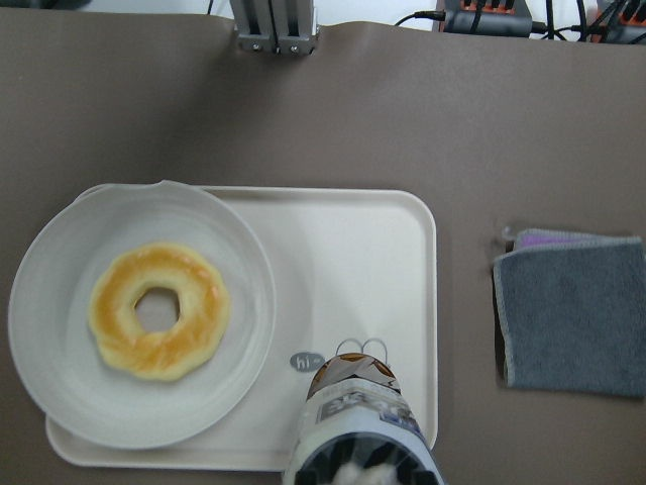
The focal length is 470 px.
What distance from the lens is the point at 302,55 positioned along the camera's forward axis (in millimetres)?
427

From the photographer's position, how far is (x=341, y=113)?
16.50 inches

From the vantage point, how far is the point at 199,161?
413 millimetres

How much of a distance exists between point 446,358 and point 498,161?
0.585ft

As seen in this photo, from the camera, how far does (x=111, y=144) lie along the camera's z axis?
0.414 meters

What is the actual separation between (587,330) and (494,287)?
8.3cm

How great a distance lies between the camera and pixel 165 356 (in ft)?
1.177

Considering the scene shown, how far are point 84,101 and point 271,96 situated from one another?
16.8 cm

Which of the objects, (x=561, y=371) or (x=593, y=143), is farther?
(x=593, y=143)

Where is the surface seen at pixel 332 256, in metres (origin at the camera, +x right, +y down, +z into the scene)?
(0.007, 0.013, 0.400)

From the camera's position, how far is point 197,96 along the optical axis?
421 mm

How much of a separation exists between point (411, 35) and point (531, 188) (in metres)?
0.176

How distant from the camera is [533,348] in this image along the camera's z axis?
386mm

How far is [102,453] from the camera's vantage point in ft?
1.240

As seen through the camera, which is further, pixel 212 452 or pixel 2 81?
pixel 2 81

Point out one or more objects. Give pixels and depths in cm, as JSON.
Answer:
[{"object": "tray", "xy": [343, 253], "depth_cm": 40.0}, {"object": "tea", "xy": [358, 424], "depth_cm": 19.7}]

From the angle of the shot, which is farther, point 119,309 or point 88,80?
point 88,80

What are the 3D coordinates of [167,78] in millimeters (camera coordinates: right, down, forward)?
(-142, -147, 423)
